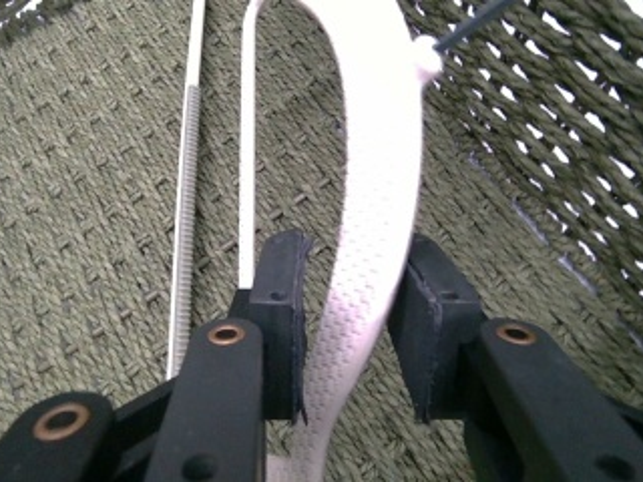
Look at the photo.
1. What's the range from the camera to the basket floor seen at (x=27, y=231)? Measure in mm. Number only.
198
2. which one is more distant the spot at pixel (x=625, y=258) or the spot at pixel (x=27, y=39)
spot at pixel (x=27, y=39)
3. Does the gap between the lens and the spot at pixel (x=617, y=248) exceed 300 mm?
no
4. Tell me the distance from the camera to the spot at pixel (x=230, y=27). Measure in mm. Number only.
226
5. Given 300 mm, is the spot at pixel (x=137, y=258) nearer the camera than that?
yes
